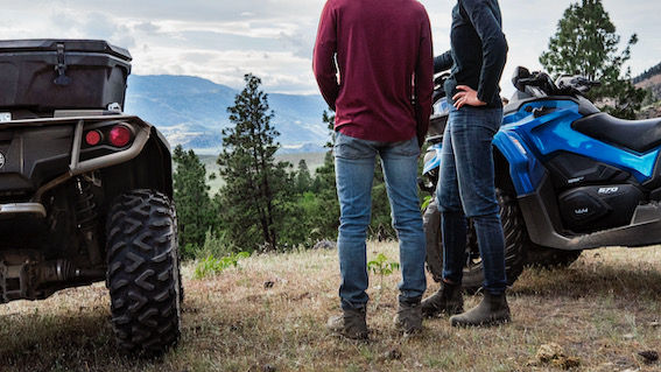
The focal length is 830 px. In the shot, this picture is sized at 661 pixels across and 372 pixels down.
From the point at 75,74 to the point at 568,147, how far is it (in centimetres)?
362

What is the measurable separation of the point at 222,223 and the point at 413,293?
37.7m

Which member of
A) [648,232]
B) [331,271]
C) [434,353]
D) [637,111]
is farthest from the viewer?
[637,111]

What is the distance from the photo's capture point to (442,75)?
19.6ft

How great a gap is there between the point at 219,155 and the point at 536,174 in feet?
121

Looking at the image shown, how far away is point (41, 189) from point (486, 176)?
2.66 m

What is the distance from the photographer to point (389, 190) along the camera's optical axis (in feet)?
17.1

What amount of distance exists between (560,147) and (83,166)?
3.59 meters

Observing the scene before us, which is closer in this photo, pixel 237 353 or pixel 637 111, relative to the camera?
pixel 237 353

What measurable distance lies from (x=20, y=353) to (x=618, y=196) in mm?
4236

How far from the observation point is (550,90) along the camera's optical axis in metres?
6.43

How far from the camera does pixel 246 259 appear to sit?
451 inches

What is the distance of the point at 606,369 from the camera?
433cm

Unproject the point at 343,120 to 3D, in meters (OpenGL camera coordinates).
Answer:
(0.08, 0.40, -5.00)

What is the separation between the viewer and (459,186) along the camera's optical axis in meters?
5.34

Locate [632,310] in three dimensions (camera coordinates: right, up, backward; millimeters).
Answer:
(2063, -844, -5697)

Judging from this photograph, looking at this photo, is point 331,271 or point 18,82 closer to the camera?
point 18,82

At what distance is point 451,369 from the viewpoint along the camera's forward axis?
4.43 metres

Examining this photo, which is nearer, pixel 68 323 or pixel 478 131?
pixel 478 131

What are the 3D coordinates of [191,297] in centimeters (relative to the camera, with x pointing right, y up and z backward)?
(-118, -94, -722)

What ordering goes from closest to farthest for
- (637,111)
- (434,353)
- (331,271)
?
(434,353) → (331,271) → (637,111)

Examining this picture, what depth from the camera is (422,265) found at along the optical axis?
17.4 ft

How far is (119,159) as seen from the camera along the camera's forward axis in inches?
178
